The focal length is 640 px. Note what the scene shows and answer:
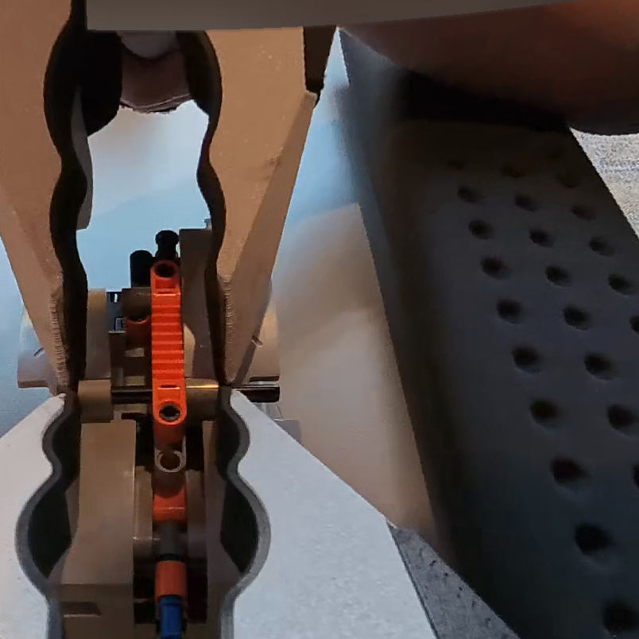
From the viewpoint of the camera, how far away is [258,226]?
0.149 meters

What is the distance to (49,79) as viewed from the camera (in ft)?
0.470

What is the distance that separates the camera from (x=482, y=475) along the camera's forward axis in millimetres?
202

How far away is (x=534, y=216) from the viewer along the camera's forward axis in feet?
0.968

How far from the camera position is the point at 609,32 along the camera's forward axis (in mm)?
338

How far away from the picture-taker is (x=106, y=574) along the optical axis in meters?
0.126

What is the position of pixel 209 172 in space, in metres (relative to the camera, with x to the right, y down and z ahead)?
(-0.026, -0.032, 0.151)

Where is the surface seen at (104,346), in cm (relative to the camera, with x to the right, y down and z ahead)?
(-5.7, 0.7, 16.5)

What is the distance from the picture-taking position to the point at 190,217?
303mm

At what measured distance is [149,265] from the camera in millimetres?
191

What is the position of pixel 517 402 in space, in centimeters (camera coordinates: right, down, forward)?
(5.9, 2.9, 22.2)

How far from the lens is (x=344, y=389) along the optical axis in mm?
243
